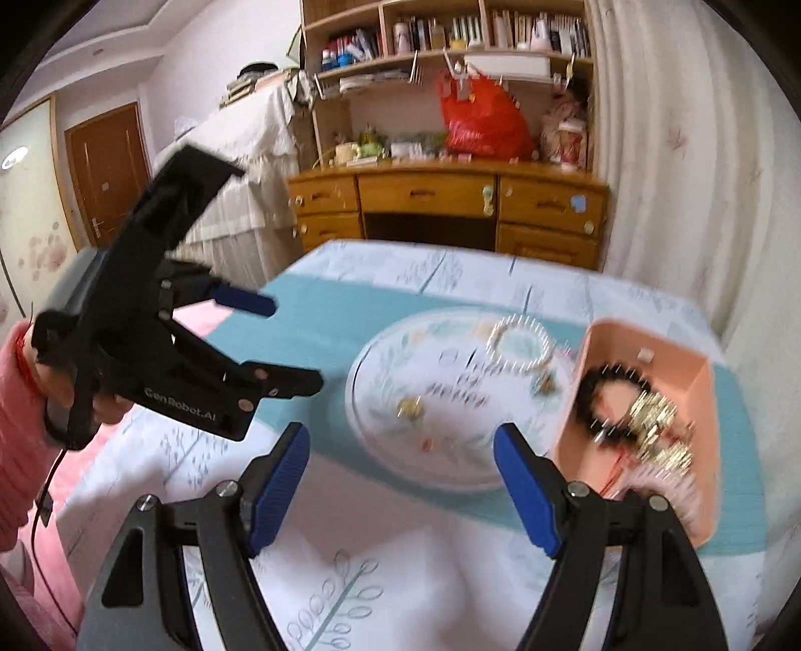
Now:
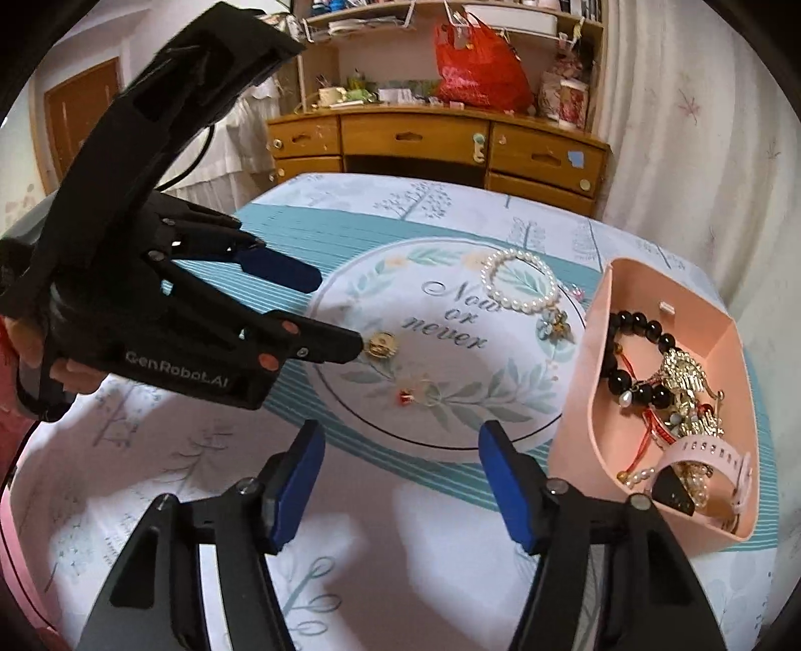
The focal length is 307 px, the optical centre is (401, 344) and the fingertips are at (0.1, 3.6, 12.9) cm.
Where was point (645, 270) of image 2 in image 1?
[623, 328]
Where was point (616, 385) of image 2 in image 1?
[594, 427]
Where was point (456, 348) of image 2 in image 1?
[466, 406]
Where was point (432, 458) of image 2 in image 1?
[447, 490]
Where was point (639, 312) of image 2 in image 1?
[620, 362]
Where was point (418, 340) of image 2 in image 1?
[437, 402]
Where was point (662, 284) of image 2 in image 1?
[639, 337]
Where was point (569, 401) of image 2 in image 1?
[550, 444]
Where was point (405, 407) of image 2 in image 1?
[427, 453]
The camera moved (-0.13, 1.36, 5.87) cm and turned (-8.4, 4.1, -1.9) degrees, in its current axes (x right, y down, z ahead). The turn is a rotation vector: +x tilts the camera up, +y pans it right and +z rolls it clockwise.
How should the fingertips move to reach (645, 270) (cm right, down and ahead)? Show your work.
In image 1: (623, 328)
Lens distortion: too large to triangulate
Depth by eye ≈ 17.2 cm
Right of the camera ≈ 18.4 cm
Down from the camera ≈ -5.6 cm
Offset = (right, down, depth) − fingertips = (18.4, -5.6, 17.2) − (0.1, 3.6, 12.9) = (18.3, -9.2, 4.3) cm
If I closed now, would that point be between the fingertips? no
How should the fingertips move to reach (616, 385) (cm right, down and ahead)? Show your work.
In image 1: (594, 427)
Lens distortion: too large to triangulate
Depth by eye ≈ 14.6 cm
Right of the camera ≈ 12.5 cm
Down from the camera ≈ 2.4 cm
Offset = (right, down, depth) − fingertips = (12.5, 2.4, 14.6) − (0.1, 3.6, 12.9) = (12.4, -1.2, 1.7) cm
If I closed now, would that point be between the fingertips? no
